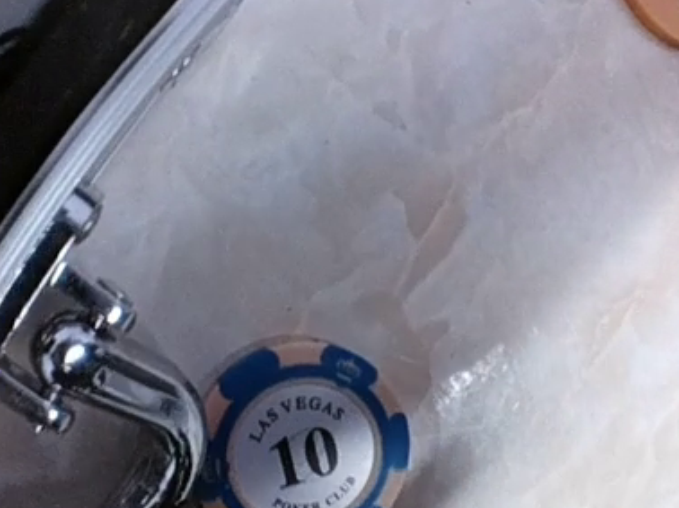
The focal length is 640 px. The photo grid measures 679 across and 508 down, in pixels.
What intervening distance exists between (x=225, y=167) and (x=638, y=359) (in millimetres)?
102

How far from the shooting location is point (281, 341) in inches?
4.25

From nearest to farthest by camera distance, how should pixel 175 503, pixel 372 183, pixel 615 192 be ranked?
pixel 175 503
pixel 372 183
pixel 615 192

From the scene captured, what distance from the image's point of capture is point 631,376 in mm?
136

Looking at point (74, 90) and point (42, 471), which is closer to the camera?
point (74, 90)

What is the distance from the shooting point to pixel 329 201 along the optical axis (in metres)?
0.111

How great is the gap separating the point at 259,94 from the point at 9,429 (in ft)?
0.230

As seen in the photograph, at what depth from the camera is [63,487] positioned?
0.094 metres

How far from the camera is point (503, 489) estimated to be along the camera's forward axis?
0.123 m

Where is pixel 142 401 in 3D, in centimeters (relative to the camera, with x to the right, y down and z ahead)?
(-2.6, 1.9, 8.0)

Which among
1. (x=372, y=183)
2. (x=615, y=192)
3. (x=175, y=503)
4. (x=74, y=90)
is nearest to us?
(x=74, y=90)

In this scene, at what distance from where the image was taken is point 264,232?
0.107 metres

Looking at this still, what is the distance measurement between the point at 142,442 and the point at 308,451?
2.9 cm

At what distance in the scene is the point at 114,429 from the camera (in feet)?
0.321

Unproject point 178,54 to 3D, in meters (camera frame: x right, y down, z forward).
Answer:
(-0.019, -0.023, 0.071)

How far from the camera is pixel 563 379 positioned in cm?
12.8

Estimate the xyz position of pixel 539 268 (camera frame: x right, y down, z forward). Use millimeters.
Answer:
(41, 3, 127)

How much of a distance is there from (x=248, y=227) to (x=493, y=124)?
53mm

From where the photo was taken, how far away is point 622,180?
135 millimetres

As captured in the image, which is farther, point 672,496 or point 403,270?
point 672,496

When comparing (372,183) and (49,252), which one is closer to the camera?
(49,252)

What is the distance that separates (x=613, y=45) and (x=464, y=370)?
8.4 cm

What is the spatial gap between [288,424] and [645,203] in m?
0.096
